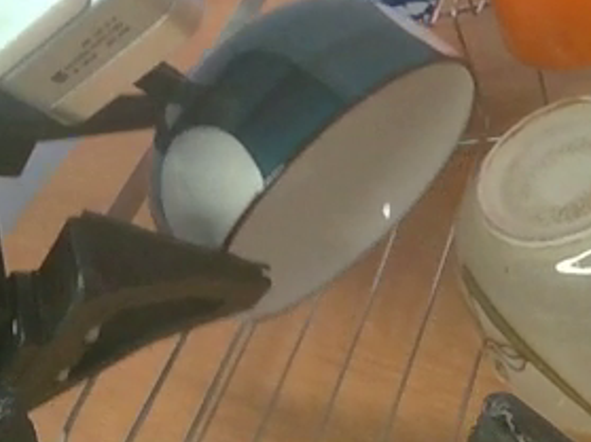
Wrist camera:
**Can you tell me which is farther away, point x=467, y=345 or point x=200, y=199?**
point x=467, y=345

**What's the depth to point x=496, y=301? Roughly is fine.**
263 millimetres

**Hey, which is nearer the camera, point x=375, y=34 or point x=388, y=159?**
point x=375, y=34

